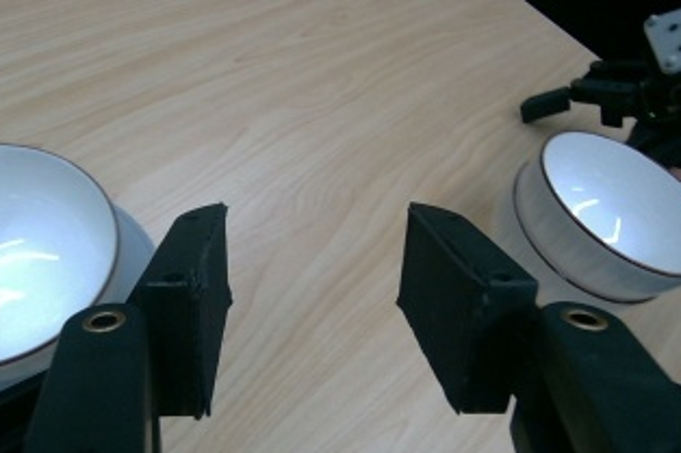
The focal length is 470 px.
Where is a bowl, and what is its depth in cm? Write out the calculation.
Pixel: (619, 230)
Opposite edges: (538, 154), (679, 283)
Apparent size = √((679 - 538)² + (283 - 154)²) = 191 px
Actual size ≈ 10.3 cm
Distance = focal length × actual size / apparent size = 470 × 10.3 / 191 = 25.3 cm
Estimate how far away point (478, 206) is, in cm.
38.1
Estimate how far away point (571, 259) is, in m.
0.272
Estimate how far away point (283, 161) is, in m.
0.357
